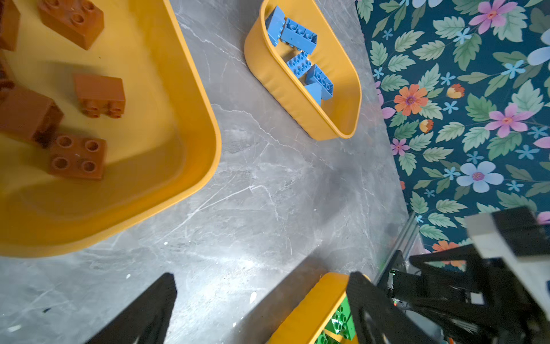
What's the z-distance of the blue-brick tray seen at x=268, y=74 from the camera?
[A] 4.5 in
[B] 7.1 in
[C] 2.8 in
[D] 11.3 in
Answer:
D
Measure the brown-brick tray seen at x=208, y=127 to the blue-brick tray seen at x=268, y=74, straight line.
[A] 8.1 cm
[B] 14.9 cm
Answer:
B
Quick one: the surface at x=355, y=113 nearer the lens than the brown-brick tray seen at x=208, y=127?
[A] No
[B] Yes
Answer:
A
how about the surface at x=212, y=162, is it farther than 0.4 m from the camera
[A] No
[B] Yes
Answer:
A
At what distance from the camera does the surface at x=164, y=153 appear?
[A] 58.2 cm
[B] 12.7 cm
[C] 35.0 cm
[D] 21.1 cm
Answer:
D
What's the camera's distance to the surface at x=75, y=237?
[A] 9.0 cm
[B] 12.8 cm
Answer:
B
